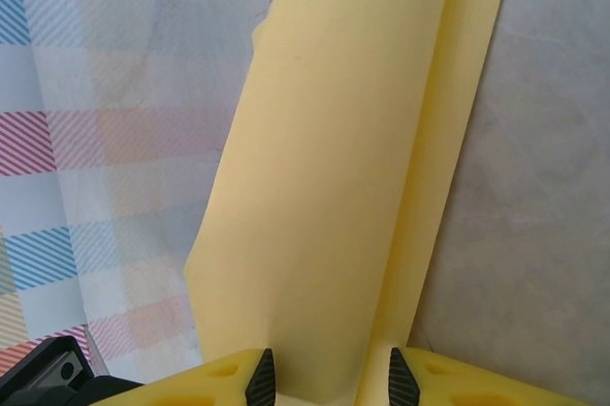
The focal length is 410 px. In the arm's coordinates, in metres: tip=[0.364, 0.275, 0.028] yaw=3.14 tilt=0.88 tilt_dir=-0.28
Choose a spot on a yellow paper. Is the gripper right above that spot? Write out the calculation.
Yellow paper: pixel (285, 268)
Spot straight below the gripper: (350, 358)
Offset right in the image: about -0.015 m
Offset up in the image: about 0.021 m
Image right, in the arm's axes = (cos(yaw), sin(yaw)) = (cos(3.14), sin(3.14)) = (-1.000, 0.002)
Image up, in the arm's axes = (-sin(yaw), cos(yaw)) = (-0.002, -1.000)
Move = offset right * image right + offset up * image up = -0.015 * (-1.000, 0.002) + 0.021 * (-0.002, -1.000) = (0.015, -0.021) m
Target = tip + move = (0.364, 0.275) + (0.015, -0.021) = (0.379, 0.254) m
Length of the move = sqrt(0.015^2 + (-0.021)^2) = 0.026 m
Lined up (within 0.02 m)? 0.026 >= 0.02, so no
